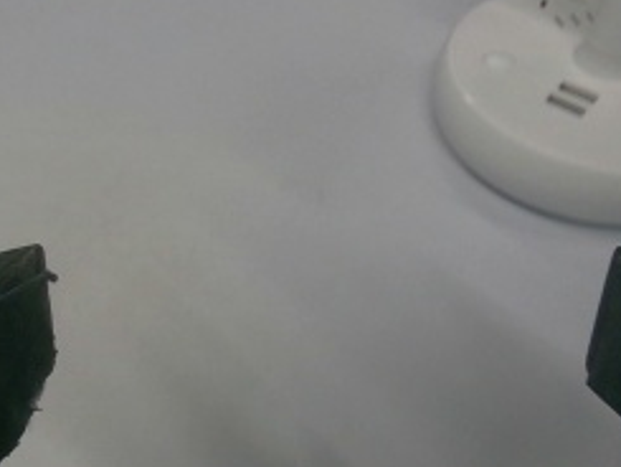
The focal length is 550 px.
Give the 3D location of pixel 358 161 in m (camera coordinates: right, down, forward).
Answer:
(0.019, -0.029, 0.225)

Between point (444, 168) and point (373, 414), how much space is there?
10.4cm

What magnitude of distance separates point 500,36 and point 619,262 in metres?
0.164

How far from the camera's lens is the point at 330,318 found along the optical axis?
182 millimetres

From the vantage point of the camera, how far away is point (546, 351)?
174 mm

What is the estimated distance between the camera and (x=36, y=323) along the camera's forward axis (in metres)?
0.077

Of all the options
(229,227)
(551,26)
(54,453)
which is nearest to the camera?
(54,453)

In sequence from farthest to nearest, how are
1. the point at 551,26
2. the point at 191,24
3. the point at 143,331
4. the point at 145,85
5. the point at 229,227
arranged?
1. the point at 191,24
2. the point at 145,85
3. the point at 551,26
4. the point at 229,227
5. the point at 143,331

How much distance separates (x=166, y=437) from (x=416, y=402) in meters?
0.074

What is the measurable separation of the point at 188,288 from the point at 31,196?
83 mm

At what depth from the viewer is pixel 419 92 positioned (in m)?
0.250

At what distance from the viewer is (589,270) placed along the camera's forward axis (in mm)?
192

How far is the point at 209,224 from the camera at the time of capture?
0.675 ft

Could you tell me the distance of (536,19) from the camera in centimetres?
22.9

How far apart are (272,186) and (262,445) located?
0.326 feet

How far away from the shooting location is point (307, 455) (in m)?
0.155

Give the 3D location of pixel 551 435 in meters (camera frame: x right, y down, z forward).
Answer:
(0.067, 0.056, 0.159)

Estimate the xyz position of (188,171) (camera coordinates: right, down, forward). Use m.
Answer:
(-0.050, -0.025, 0.223)

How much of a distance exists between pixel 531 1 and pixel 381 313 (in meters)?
0.151

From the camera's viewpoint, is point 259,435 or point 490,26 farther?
point 490,26

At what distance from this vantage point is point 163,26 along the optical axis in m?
0.287

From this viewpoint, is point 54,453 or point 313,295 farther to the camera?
point 313,295

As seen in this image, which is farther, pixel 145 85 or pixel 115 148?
pixel 145 85
